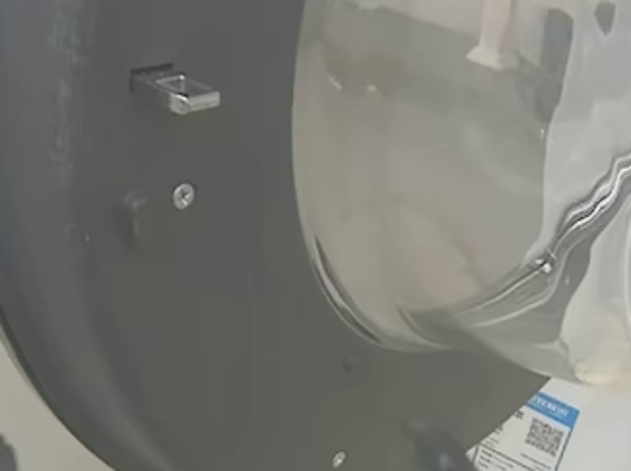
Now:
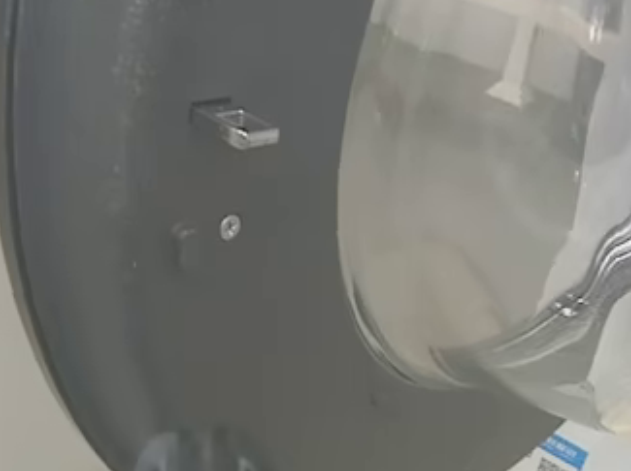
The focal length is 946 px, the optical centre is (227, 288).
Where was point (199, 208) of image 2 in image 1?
[150, 178]
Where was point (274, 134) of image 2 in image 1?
[215, 98]
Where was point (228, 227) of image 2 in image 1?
[181, 196]
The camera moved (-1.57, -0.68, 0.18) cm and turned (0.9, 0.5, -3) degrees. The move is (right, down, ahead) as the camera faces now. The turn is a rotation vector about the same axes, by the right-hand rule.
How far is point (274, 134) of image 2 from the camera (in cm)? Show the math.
In image 1: (215, 98)
Lens distortion: small
With the camera's turn undone = (215, 98) rotated by (-0.9, -0.5, 3) degrees = (216, 113)
Parallax in x = 216 - 274 = -58 px
Pixels from centre = 216 - 227 = -11 px
Depth = (focal length * move right - pixels from centre * move ahead) / parallax = (946 * (-1.57) - (-11) * 0.18) / (-58) = (-1485.22 - (-1.98)) / (-58) = -1483.24 / (-58) = 25.6 cm
